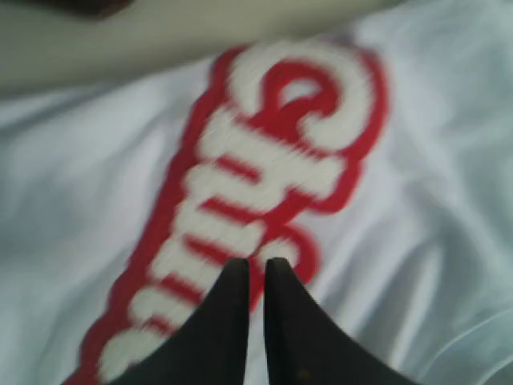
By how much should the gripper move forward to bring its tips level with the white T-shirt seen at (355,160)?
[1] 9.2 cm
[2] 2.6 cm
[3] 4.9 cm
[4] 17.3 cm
[1] 9.2 cm
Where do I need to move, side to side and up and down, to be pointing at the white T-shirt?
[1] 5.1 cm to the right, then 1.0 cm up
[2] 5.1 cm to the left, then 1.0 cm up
[1] 5.1 cm to the right, then 1.0 cm up
